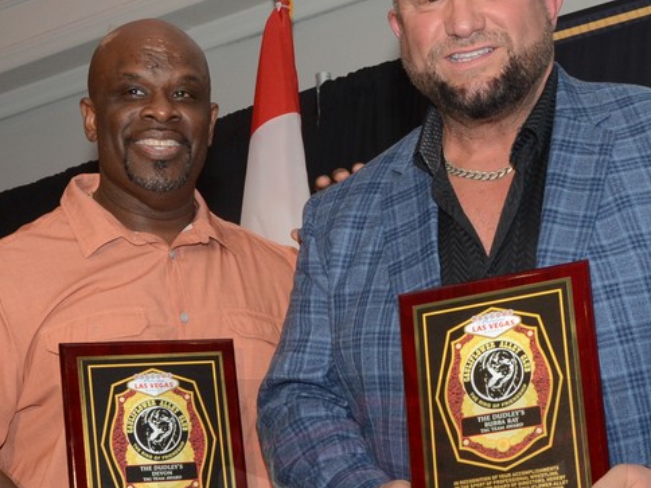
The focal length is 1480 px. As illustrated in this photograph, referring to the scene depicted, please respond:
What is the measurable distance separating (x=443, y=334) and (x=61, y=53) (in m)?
4.27

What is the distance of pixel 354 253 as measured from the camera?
209cm

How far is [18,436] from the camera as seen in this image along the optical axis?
8.50ft

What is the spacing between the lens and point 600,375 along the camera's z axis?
5.79 ft

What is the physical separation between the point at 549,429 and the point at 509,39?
569 mm

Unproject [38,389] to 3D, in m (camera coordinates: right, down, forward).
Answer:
(-0.49, 0.25, 2.55)

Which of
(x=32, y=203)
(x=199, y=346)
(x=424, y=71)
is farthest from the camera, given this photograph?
(x=32, y=203)

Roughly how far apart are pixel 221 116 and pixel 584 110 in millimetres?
3548

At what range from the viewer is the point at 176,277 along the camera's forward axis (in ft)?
8.78

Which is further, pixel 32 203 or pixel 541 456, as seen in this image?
pixel 32 203

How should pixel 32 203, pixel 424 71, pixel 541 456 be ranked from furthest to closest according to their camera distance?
pixel 32 203 > pixel 424 71 > pixel 541 456

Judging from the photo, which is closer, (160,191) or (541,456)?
(541,456)

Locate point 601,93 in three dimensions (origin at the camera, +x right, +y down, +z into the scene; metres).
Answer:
(0.38, -0.21, 2.04)

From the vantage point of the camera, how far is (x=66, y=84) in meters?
6.04

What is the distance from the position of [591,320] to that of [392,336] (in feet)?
1.02

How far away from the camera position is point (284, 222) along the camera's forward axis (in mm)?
3817

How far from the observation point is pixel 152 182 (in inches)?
106

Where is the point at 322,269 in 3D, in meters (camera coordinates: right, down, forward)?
(0.00, 0.04, 2.14)

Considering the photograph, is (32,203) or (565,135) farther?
(32,203)

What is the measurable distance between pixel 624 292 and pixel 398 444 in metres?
0.36

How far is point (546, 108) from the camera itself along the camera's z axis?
2.04 meters

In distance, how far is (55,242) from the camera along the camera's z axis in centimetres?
268

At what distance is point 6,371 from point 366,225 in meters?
0.79
